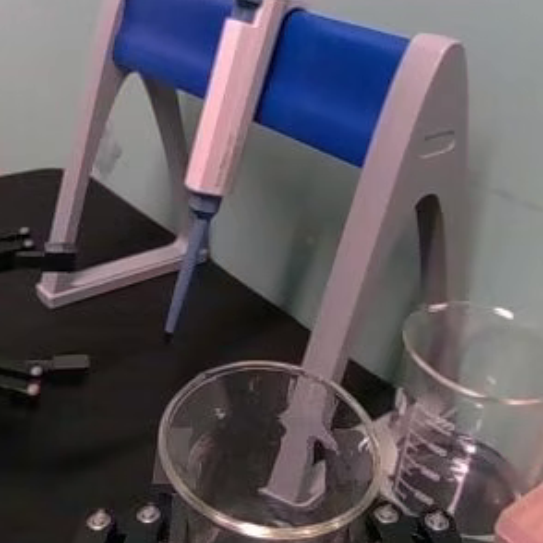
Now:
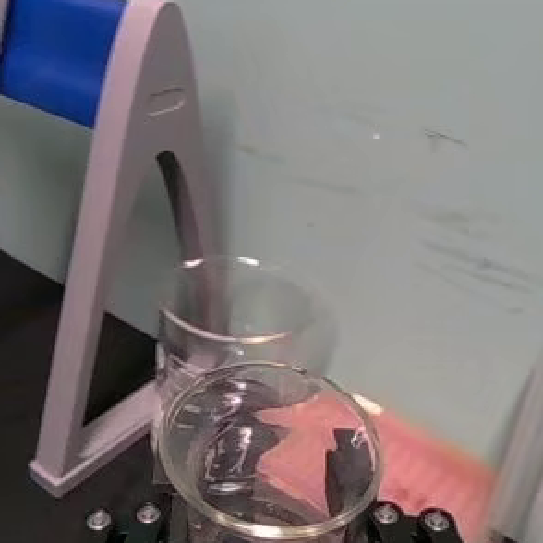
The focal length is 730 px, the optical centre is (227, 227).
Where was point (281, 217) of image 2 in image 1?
[536, 268]
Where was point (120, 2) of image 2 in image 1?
[402, 41]
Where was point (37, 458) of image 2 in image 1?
[265, 488]
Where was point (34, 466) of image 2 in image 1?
[261, 494]
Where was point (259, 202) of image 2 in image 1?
[511, 249]
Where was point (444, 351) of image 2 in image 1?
out of view
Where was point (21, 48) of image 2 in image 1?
[286, 80]
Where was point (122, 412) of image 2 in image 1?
hidden
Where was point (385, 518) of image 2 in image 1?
on the gripper
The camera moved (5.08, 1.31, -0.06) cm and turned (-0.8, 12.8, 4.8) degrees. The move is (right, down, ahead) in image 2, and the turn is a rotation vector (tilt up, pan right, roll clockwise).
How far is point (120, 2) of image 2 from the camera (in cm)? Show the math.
Same point in image 1: (402, 41)
Lens distortion: small
Without the rotation = (402, 41) rotated by (0.8, -12.8, -4.8) degrees = (220, 28)
Disparity in x = 220 − 120 = 100 px
Pixels from centre = 220 − 227 = -7 px
Depth = (focal length × move right − pixels from centre × move ahead) / disparity = (730 × 5.08 − (-7) × (-0.06)) / 100 = (3708.4 − 0.42) / 100 = 3707.98 / 100 = 37.1 cm
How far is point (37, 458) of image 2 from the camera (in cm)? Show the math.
Same point in image 1: (265, 488)
Lens distortion: small
Without the rotation = (265, 488) rotated by (0.8, -12.8, -4.8) degrees = (123, 482)
Disparity in x = 123 − 37 = 86 px
Pixels from centre = 123 − 227 = -104 px
Depth = (focal length × move right − pixels from centre × move ahead) / disparity = (730 × 5.08 − (-104) × (-0.06)) / 86 = (3708.4 − 6.24) / 86 = 3702.16 / 86 = 43.0 cm
